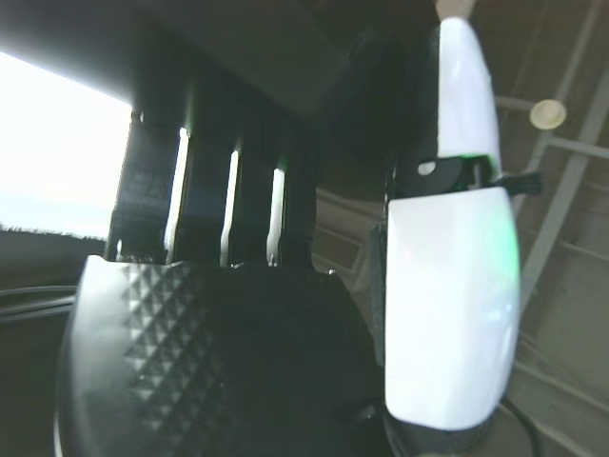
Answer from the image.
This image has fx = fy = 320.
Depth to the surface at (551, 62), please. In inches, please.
Approx. 73.7 in.
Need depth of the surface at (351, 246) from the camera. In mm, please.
Approx. 2370 mm.
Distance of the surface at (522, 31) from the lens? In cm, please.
Approx. 192.7 cm.
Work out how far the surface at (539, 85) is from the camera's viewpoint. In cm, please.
Approx. 189.3 cm.
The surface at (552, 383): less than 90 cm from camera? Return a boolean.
False
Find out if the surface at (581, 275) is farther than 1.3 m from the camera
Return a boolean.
True
